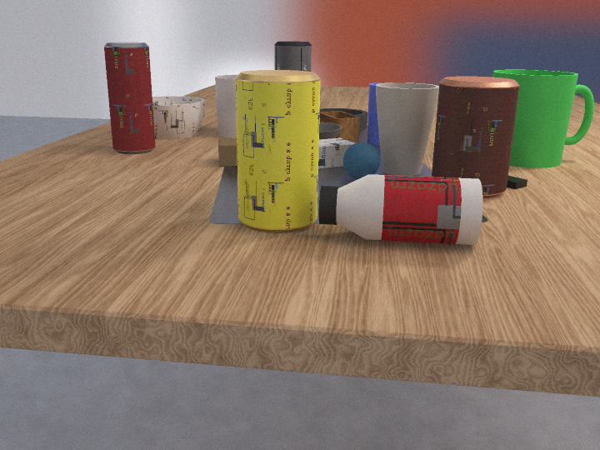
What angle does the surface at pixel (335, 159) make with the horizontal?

Approximately 90°.

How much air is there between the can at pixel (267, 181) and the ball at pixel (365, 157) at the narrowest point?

Approximately 11.9cm.

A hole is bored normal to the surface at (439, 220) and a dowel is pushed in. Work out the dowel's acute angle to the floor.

Approximately 0°.

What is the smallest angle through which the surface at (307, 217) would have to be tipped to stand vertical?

Approximately 0°.

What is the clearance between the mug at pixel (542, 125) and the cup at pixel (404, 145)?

Approximately 9.7cm.

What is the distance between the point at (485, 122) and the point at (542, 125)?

Approximately 17.9cm.

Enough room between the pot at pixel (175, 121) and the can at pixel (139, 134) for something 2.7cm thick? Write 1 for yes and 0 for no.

1

